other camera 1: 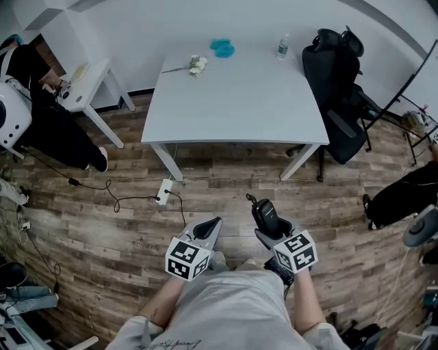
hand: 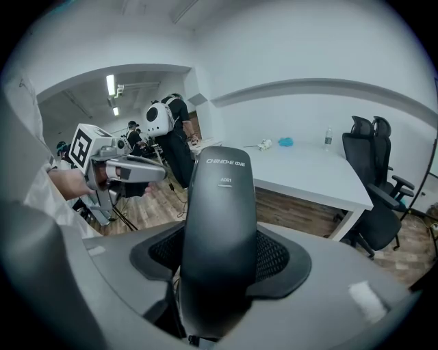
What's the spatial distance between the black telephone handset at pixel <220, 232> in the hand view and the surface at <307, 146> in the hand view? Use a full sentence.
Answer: From the black telephone handset at pixel <220, 232> in the hand view to the surface at <307, 146> in the hand view it is 123.5 centimeters.
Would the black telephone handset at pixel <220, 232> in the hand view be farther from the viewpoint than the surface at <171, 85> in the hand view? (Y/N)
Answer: N
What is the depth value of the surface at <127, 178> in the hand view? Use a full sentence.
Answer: From where the picture was taken, the surface at <127, 178> in the hand view is about 13.3 centimeters away.
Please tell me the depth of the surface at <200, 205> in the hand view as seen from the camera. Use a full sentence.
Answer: The z-distance from the camera to the surface at <200, 205> in the hand view is 8.1 centimeters.
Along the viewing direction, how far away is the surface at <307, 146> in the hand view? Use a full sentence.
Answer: The distance from the camera to the surface at <307, 146> in the hand view is 86.3 centimeters.
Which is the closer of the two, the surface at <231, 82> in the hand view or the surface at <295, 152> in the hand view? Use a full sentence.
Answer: In the depth comparison of the surface at <231, 82> in the hand view and the surface at <295, 152> in the hand view, the closer one is the surface at <295, 152> in the hand view.
